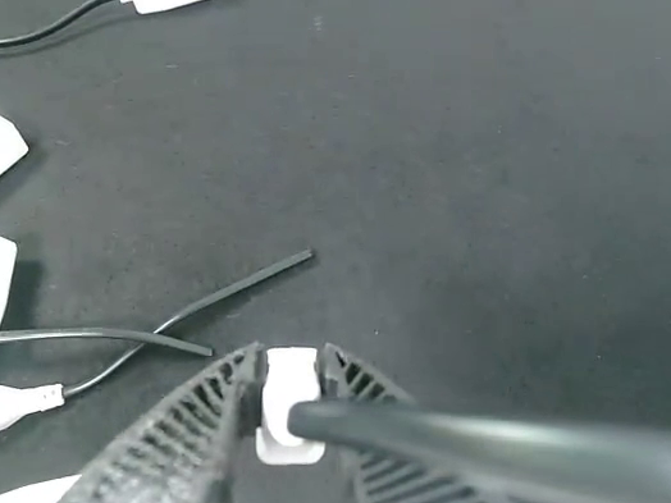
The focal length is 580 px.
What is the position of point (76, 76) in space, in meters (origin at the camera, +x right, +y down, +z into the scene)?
(-0.145, -0.098, 0.327)

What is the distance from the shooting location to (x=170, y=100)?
12.45 inches

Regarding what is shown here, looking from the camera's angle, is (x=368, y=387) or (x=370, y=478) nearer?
(x=370, y=478)

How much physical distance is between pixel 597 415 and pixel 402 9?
23.7 centimetres

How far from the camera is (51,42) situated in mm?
339

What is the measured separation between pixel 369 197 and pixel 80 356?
15.1 centimetres

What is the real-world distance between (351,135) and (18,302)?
179 mm

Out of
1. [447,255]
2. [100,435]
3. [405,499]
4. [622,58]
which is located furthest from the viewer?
[622,58]

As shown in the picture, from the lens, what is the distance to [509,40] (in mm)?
324

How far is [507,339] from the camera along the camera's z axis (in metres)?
0.252

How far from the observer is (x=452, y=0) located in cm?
33.8

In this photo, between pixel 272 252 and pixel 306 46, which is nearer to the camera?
pixel 272 252

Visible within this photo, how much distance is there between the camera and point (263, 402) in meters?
0.119

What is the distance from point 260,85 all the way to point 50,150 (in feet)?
0.380

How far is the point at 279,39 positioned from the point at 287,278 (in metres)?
0.149

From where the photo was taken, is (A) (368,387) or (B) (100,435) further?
(B) (100,435)

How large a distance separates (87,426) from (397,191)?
0.175 meters

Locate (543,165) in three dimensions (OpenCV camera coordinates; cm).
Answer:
(10.1, -4.2, 28.8)

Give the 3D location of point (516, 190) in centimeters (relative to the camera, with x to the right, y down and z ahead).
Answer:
(8.7, -2.9, 28.3)

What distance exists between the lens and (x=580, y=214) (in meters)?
0.277

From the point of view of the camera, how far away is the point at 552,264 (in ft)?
0.873

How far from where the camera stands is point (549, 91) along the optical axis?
30.8 cm

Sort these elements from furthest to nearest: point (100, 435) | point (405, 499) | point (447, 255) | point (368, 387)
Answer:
point (447, 255), point (100, 435), point (368, 387), point (405, 499)
